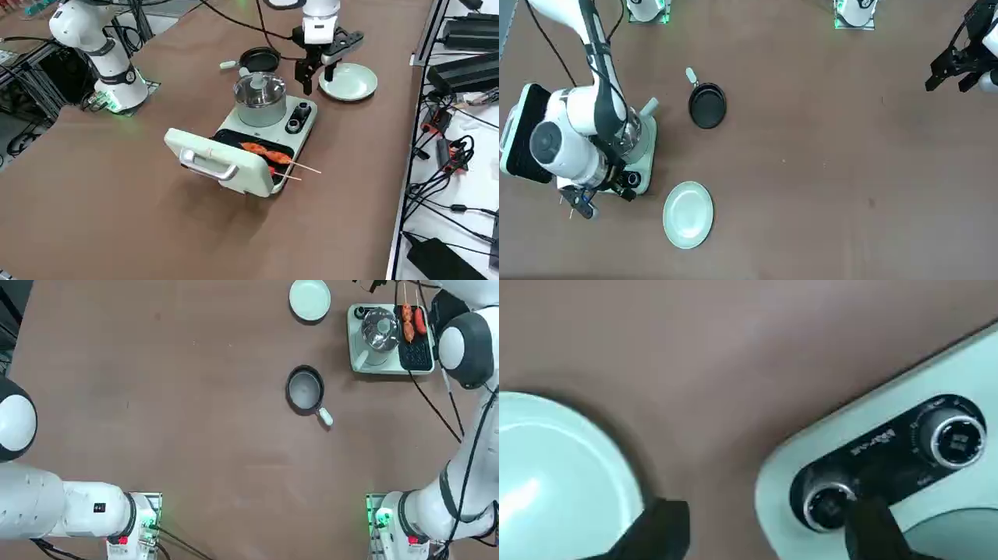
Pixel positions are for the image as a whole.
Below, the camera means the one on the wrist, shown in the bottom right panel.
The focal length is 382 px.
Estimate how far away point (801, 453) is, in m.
0.228
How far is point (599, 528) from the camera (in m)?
0.299
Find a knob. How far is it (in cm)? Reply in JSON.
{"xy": [957, 439], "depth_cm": 20.9}
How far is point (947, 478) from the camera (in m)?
0.230
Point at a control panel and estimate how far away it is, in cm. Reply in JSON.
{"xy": [889, 460], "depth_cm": 22.8}
